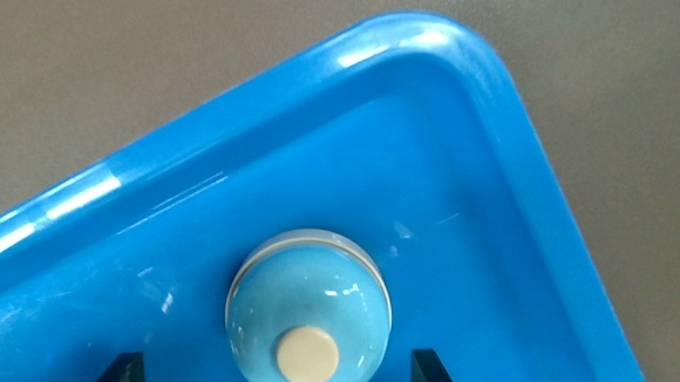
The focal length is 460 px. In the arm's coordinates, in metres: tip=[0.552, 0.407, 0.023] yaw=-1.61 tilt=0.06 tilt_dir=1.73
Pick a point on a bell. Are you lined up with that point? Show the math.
Bell: at (307, 315)
Where the gripper would land: (277, 359)
Error right in the image ≈ 0.011 m
Error up in the image ≈ 0.021 m
Image right, in the arm's axes = (cos(yaw), sin(yaw)) = (cos(-1.61), sin(-1.61)) = (-0.039, -0.999)
Image up, in the arm's axes = (-sin(yaw), cos(yaw)) = (0.999, -0.039)
Move = error right × image right + error up × image up = 0.011 × (-0.039, -0.999) + 0.021 × (0.999, -0.039) = (0.021, -0.012) m
Goal = tip + move = (0.552, 0.407) + (0.021, -0.012) = (0.573, 0.395) m
Length of the move = √(0.021² + (-0.012)²) = 0.024 m
Lined up (within 0.02 m)? 0.024 ≥ 0.02, so no
